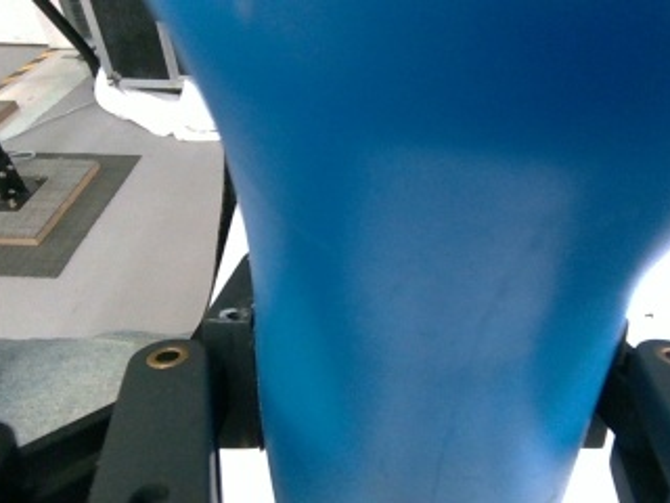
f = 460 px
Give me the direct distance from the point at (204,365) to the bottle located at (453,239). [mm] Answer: About 48 millimeters, straight-line.
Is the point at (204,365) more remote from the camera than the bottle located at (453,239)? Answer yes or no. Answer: yes
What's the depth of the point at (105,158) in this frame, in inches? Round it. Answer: About 70 inches.
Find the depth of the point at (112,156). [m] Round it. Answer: The depth is 1.80 meters.
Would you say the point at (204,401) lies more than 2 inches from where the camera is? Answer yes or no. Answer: yes
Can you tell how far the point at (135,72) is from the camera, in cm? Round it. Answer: Maybe 213 centimeters.
